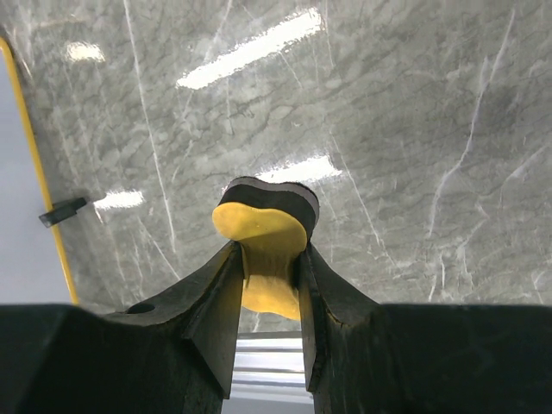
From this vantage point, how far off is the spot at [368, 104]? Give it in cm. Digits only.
20.4

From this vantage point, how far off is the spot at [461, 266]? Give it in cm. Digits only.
22.9

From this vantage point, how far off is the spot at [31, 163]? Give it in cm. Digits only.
33.7

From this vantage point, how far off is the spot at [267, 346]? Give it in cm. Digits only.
33.8

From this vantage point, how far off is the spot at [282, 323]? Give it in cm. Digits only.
31.6

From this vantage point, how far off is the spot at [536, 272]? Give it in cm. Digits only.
21.2

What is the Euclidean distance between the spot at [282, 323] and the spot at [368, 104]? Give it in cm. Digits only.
21.1

